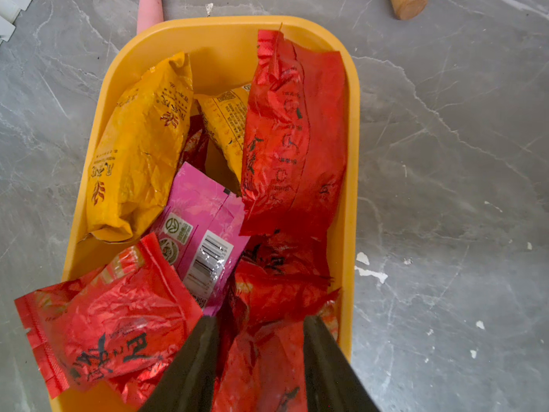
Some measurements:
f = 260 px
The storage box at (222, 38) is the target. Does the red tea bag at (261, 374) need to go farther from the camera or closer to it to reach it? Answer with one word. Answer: farther
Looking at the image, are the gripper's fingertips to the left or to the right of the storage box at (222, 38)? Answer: right
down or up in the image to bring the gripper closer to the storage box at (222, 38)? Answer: up
